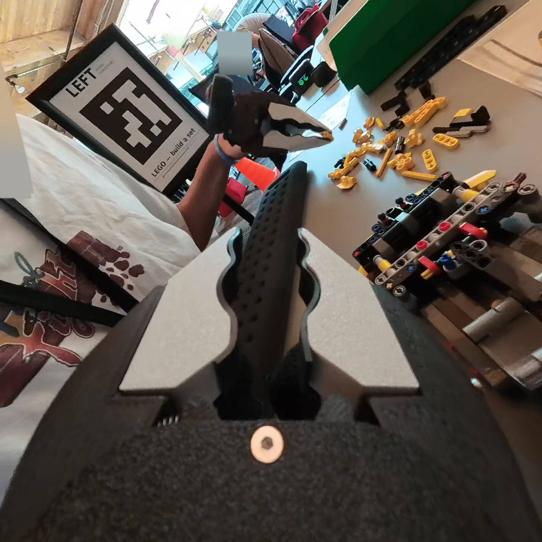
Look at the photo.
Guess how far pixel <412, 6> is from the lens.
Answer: Around 34.9 centimeters.
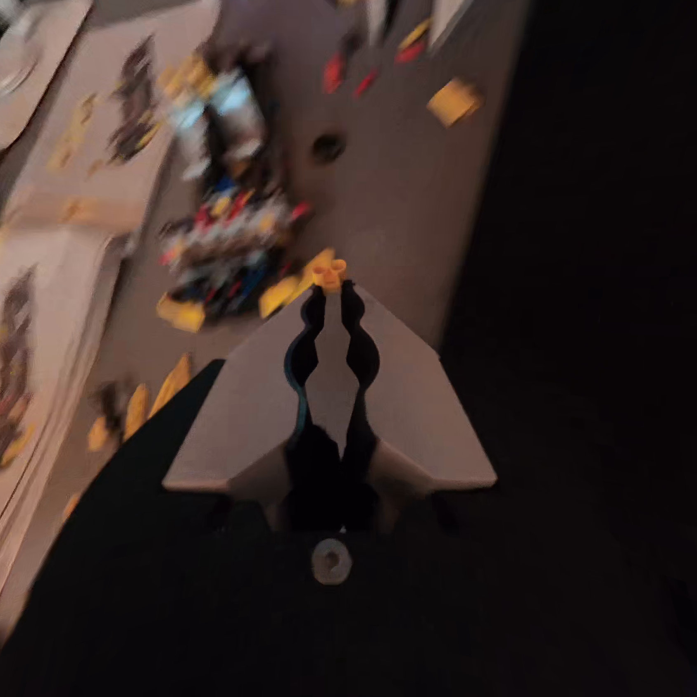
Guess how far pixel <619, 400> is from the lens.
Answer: Around 13.0 centimeters.
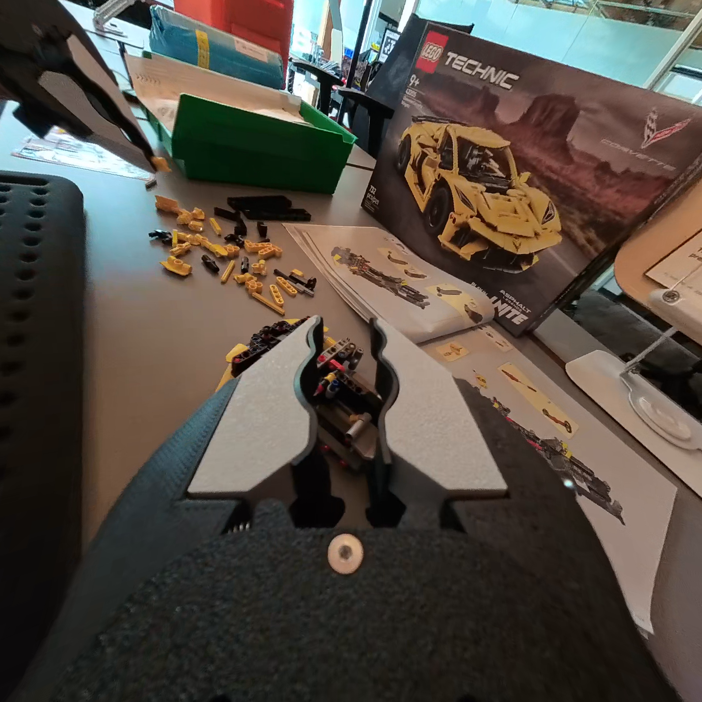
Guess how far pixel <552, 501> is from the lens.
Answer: Around 6.1 centimeters.
